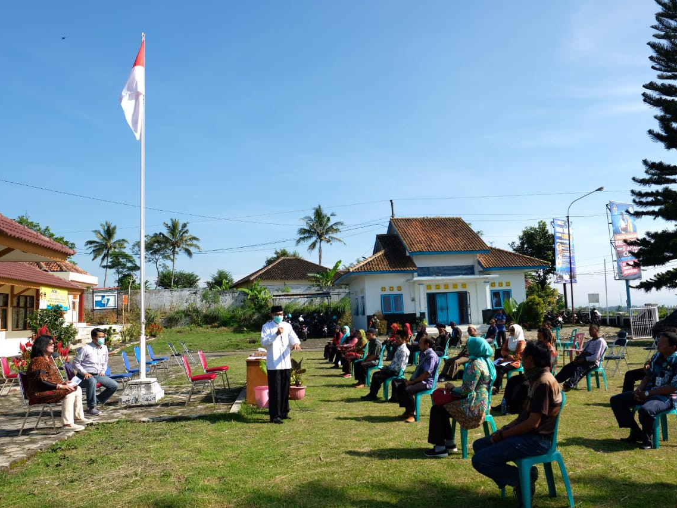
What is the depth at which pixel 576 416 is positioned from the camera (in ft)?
23.1

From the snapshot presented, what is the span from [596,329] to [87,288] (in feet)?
89.1

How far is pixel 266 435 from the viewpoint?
643 centimetres

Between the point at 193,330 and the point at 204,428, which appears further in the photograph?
the point at 193,330

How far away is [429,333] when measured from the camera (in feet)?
82.5

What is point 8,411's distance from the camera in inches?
344

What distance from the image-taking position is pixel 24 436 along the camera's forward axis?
6.77m

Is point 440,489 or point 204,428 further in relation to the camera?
point 204,428

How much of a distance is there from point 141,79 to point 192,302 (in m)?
23.0

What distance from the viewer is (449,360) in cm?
1081

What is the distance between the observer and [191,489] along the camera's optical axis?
4495 millimetres

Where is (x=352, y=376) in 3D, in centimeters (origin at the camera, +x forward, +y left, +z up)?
(1233, -34, -288)

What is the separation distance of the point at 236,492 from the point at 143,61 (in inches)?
329

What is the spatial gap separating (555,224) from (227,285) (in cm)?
2172

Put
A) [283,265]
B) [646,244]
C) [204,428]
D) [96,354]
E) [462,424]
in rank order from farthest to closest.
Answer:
[283,265], [646,244], [96,354], [204,428], [462,424]

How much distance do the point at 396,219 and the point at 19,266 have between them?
18.6 metres

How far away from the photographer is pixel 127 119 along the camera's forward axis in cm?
978

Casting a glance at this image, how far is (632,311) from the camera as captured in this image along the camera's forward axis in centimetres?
2164

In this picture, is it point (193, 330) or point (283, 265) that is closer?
point (193, 330)

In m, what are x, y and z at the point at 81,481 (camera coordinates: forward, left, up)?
(4.86, 2.35, -2.08)

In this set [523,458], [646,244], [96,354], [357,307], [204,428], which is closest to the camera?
[523,458]

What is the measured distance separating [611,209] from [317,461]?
75.0 ft

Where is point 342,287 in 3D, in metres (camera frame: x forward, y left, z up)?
(31.58, -0.26, -2.01)
